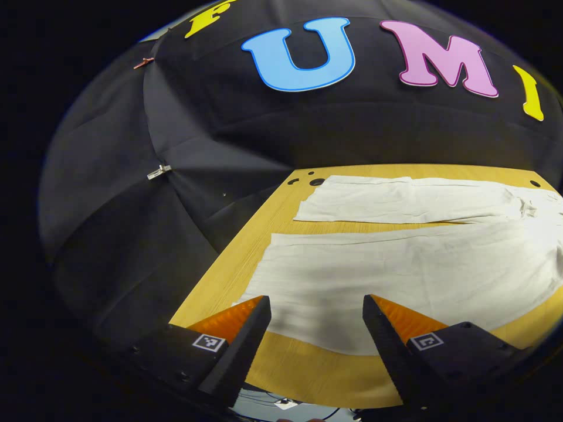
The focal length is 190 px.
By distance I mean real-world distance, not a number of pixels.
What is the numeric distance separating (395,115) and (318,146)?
0.876 feet

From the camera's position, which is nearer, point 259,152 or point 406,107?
point 406,107

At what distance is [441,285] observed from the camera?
159 mm

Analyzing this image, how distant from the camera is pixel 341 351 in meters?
0.15

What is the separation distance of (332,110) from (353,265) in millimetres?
453

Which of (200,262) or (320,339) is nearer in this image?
(320,339)

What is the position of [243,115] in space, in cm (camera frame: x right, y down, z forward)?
(-13.8, -35.1, 53.4)

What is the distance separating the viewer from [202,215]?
0.69 meters

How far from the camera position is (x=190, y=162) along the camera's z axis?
62.2cm

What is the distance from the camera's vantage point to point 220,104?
1.695 ft

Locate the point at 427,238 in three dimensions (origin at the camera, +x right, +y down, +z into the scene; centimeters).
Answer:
(23.6, 5.2, 23.5)

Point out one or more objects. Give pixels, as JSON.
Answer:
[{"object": "small square black-and-white marker", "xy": [204, 343]}]

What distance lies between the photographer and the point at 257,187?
0.73 metres

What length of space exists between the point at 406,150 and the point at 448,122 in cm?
17.5

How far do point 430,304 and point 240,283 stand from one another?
0.30 m

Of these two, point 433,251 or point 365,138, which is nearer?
point 433,251

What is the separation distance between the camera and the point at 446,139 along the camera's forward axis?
1.127 ft

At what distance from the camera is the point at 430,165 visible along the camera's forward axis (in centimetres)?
43.2
